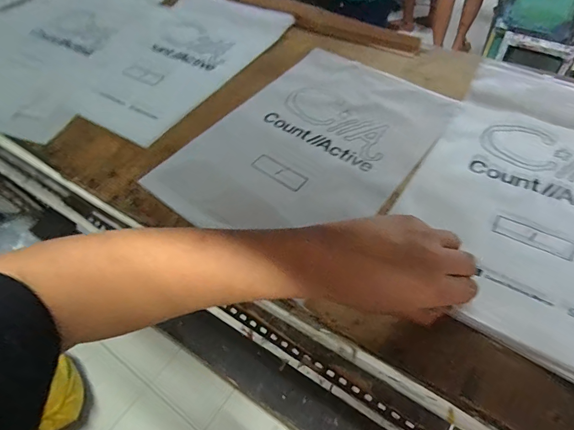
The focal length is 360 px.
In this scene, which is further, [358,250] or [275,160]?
[275,160]

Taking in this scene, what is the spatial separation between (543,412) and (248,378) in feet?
2.86

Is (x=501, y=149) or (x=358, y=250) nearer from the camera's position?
(x=358, y=250)

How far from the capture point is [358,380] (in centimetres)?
62.1

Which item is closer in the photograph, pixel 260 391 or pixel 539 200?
pixel 539 200

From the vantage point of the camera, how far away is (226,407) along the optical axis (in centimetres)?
146.0

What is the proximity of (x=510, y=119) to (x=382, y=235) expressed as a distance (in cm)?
31.1

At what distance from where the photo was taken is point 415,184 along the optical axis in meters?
0.40

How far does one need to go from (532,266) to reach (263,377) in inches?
33.04

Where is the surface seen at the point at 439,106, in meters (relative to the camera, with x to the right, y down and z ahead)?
(0.212, -0.151, 0.470)

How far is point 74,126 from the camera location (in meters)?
0.55

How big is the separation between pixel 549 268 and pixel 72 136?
0.61 m

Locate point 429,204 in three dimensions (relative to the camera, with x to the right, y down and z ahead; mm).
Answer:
(160, -12, 382)

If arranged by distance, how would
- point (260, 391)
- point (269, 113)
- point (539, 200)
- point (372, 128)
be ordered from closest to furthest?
point (539, 200) → point (372, 128) → point (269, 113) → point (260, 391)

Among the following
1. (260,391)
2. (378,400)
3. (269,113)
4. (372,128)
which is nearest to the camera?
(372,128)

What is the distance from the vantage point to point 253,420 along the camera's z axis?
1.41 metres

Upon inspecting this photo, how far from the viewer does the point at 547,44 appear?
1806 mm

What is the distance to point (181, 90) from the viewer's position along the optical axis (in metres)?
0.60

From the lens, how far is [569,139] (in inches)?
15.67

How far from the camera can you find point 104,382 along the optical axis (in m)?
1.58

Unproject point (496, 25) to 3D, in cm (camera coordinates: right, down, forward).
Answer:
(127.7, -115.3, 200.1)

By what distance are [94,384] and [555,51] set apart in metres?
2.76

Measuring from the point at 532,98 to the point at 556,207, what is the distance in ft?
0.56
